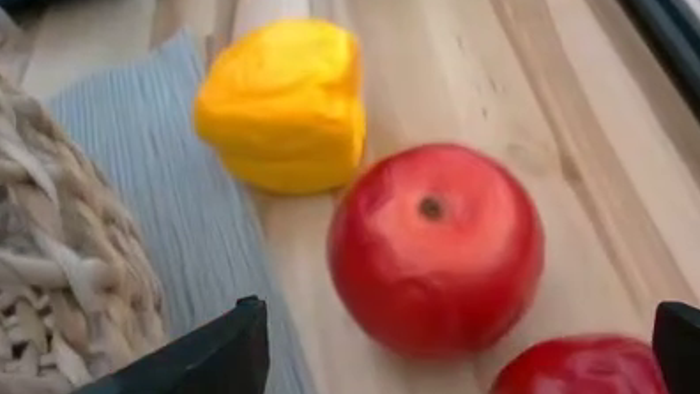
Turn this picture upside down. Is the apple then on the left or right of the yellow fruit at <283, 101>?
left

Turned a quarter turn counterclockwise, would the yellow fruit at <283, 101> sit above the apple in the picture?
no

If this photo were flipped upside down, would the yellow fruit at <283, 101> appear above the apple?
no

